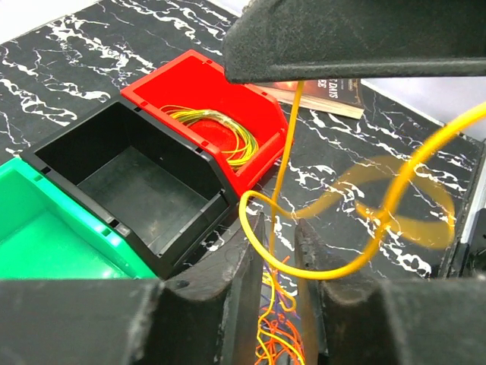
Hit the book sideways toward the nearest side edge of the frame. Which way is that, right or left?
Right.
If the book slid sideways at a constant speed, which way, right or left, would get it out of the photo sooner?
Right.
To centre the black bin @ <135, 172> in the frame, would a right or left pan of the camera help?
Left.
